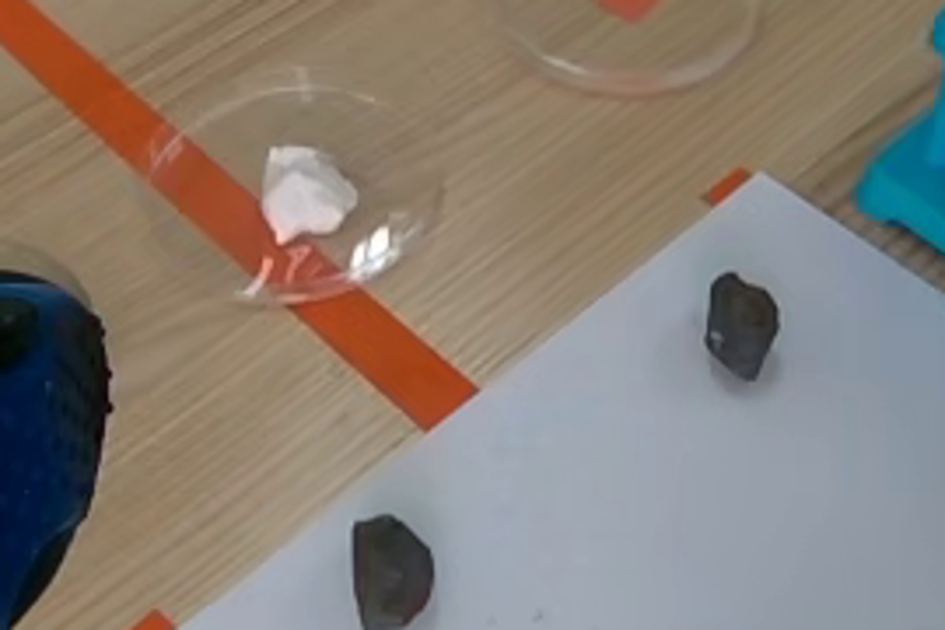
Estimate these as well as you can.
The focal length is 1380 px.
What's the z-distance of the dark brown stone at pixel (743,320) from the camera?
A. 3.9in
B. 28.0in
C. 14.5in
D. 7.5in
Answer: C.
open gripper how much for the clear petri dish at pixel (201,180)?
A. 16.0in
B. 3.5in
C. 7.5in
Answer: B.
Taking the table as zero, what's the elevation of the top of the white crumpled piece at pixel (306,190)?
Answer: 0.7in.
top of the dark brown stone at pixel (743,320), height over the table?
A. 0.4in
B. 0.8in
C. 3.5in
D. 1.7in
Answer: B.
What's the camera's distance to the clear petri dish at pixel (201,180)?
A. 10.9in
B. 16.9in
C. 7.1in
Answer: B.
